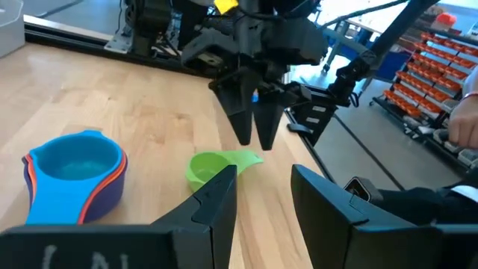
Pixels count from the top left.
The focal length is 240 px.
the green cup at (209, 168) left-right offset from the jaws (metres; use signs: + is left) ... +0.06
approach-axis distance from fingertips to the green cup at (209, 168) (metres) ... 0.21
